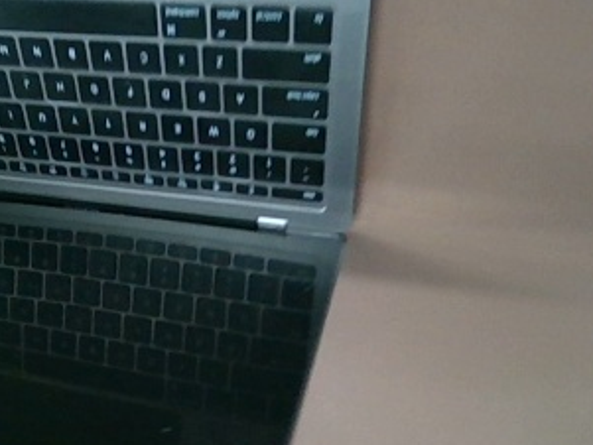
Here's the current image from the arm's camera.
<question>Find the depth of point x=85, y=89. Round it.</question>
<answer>Point x=85, y=89 sits about 38 centimeters away.</answer>
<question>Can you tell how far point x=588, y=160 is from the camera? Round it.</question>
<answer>Somewhere near 37 centimeters.</answer>
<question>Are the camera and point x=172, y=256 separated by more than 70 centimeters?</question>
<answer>No.</answer>
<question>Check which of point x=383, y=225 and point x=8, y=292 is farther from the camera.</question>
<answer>It's point x=383, y=225.</answer>
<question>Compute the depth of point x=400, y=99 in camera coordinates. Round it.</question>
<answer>Estimated at 37 centimeters.</answer>
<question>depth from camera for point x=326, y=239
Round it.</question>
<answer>41 centimeters.</answer>
